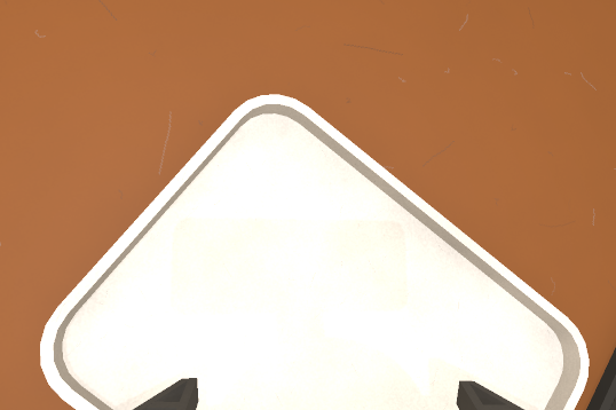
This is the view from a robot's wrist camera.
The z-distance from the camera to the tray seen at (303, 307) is 0.14 m.
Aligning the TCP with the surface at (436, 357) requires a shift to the right.
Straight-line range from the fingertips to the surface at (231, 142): 0.08 m.
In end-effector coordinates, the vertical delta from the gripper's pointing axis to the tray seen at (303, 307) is 0.01 m up.
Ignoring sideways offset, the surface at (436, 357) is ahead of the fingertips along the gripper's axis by 0.03 m.
